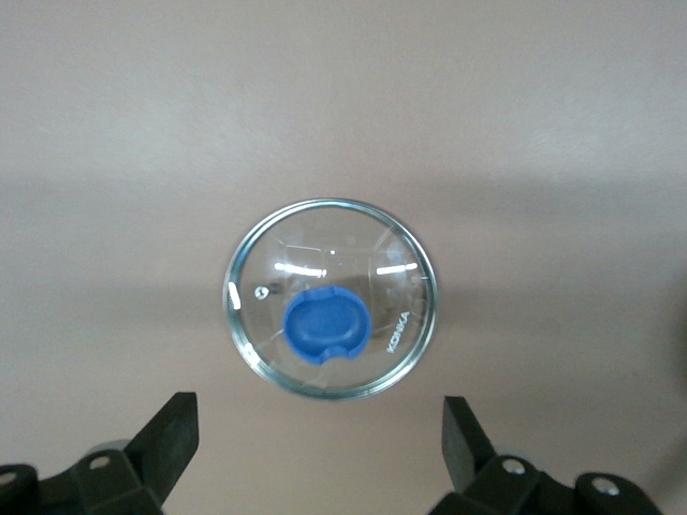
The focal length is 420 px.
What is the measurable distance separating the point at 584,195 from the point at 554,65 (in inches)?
3.92

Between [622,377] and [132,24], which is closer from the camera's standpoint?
[132,24]

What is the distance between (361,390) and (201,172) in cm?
22.4

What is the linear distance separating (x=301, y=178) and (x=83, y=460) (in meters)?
0.251

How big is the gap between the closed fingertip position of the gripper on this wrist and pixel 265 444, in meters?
0.246

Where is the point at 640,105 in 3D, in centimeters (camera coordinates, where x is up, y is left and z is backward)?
(11.6, -21.8, -30.6)

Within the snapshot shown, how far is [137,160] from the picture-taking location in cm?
32.6

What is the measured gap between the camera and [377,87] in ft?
1.014

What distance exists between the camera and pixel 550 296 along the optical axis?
33.9cm

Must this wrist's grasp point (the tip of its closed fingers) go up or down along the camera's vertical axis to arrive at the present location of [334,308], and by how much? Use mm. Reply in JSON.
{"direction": "up", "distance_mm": 30}

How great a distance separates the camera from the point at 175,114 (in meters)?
0.317

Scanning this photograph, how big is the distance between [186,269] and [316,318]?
0.127 meters

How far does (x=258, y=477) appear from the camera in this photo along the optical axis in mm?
385

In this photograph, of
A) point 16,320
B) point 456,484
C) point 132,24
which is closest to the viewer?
point 456,484

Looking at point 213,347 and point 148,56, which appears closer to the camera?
point 148,56

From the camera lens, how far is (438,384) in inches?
14.14

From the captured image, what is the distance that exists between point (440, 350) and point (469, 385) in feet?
0.138

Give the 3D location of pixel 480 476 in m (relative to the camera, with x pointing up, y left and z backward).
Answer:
(-0.053, -0.033, -0.102)

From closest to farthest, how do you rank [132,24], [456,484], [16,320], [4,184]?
[456,484] → [132,24] → [4,184] → [16,320]

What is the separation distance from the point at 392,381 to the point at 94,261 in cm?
27.0

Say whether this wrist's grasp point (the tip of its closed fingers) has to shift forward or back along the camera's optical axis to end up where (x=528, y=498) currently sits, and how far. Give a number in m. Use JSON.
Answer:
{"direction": "back", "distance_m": 0.070}

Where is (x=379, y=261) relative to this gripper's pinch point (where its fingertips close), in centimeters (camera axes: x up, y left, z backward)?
(6.3, -3.7, -17.3)

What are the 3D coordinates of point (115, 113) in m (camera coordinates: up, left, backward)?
(0.115, 0.179, -0.319)

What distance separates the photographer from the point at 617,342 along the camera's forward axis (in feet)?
1.135

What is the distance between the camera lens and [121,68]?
1.021 ft

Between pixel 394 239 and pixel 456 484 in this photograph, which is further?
pixel 394 239

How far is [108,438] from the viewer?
38.1 cm
